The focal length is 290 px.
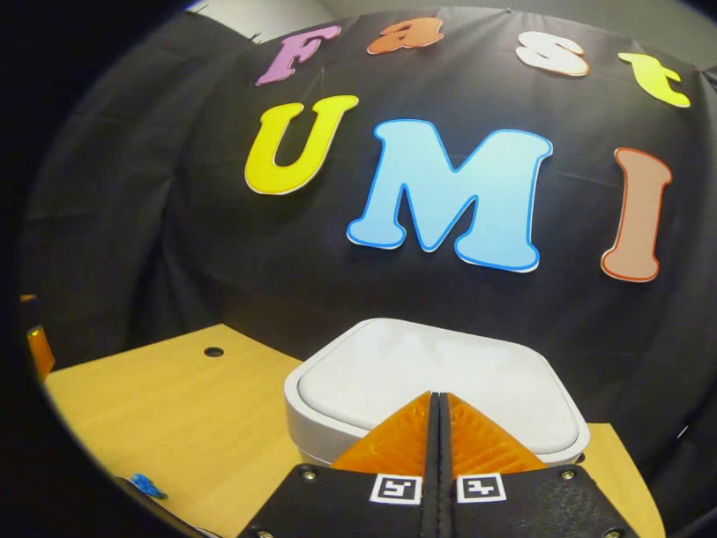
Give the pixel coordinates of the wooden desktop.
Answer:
[171,413]

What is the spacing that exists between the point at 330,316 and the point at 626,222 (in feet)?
2.07

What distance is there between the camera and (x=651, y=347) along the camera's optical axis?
1.035ft

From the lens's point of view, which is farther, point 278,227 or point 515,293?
point 278,227

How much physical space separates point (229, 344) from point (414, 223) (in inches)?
24.52

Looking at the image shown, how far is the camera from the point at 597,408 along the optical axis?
38.2 centimetres

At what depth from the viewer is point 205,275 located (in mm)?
786

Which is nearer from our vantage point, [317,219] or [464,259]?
[464,259]

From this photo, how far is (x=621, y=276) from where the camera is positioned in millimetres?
339

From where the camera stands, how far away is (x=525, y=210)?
39.2 centimetres

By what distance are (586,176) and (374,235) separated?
0.41 meters

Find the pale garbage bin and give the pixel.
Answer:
[308,434]

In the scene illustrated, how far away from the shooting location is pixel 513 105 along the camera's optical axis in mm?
400

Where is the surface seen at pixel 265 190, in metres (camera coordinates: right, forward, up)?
(-0.234, 0.636, 0.209)

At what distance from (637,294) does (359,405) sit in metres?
0.54

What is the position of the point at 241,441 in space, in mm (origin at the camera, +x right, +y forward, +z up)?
(-227, 361, -313)

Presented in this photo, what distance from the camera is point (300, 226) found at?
606 mm

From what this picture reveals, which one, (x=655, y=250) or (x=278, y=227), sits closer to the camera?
(x=655, y=250)

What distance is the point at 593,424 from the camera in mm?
380
